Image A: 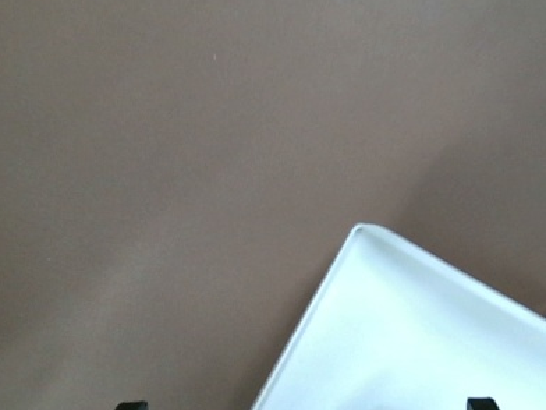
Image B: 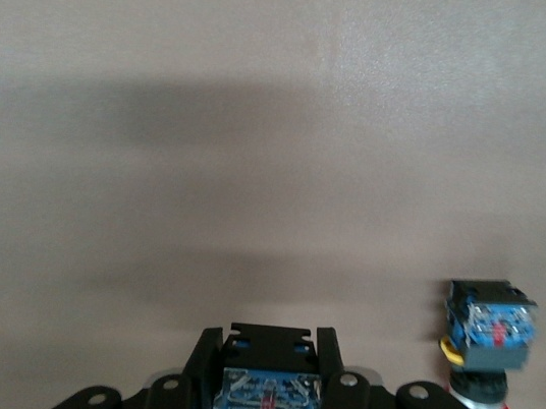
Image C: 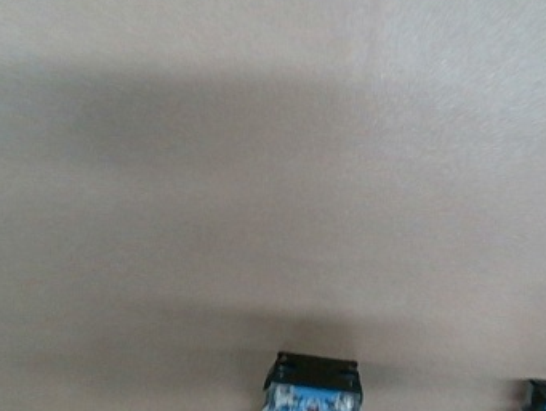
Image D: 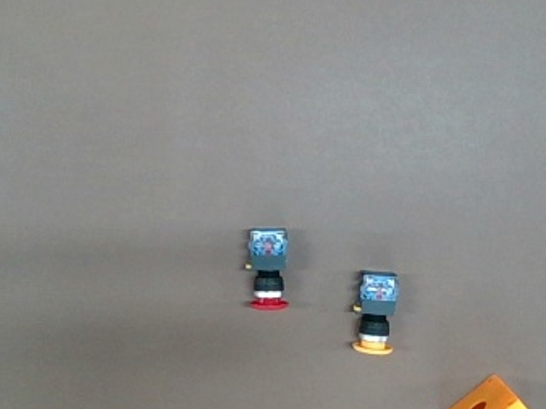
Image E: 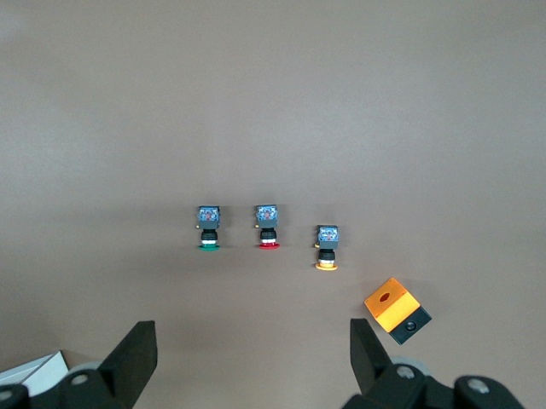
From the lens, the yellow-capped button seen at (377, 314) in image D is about 594mm away.
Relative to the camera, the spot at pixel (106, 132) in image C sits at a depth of 230mm.
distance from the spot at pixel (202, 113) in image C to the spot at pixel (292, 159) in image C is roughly 35mm
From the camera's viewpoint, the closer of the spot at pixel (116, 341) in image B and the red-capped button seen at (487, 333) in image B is the red-capped button seen at (487, 333) in image B.
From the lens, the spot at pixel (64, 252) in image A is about 356mm away.
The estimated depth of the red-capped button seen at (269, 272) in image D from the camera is 595mm.
